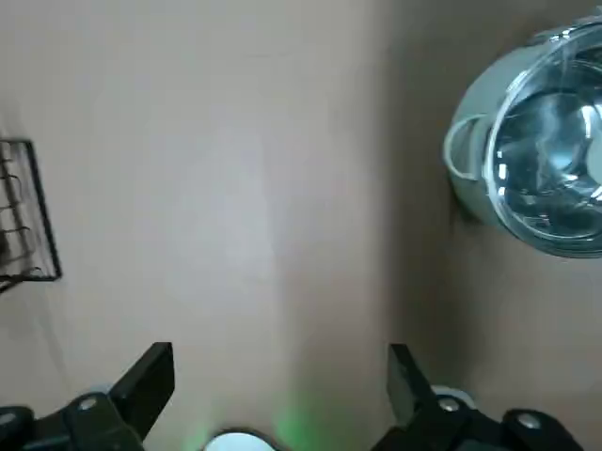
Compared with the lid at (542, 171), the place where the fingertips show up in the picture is lower.
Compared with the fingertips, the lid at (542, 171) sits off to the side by 302 millimetres right.
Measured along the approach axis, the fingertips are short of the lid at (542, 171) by 314 millimetres.
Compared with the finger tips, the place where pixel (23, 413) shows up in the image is lower.
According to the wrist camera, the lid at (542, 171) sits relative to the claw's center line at 86 millimetres up.
